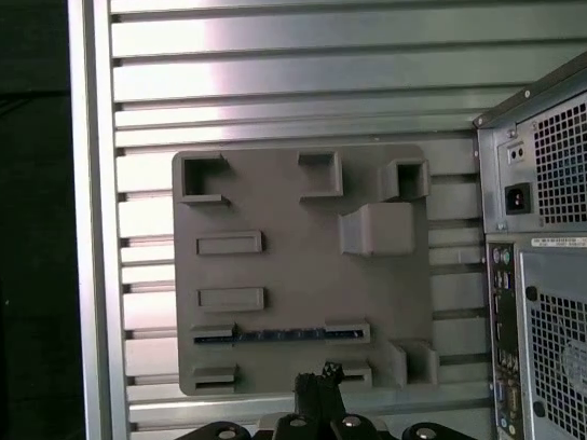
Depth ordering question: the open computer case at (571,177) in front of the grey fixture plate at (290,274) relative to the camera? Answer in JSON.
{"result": true}
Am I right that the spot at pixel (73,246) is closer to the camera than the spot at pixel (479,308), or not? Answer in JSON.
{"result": false}
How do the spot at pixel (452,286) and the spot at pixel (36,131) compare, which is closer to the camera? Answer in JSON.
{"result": "spot at pixel (452,286)"}
